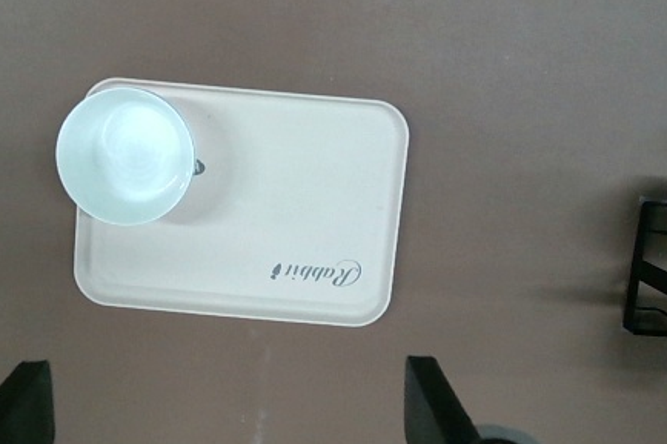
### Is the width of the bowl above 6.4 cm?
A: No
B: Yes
B: Yes

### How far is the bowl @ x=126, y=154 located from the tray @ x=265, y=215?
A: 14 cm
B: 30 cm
A: 14 cm

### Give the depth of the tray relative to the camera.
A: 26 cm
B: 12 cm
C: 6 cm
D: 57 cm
D: 57 cm

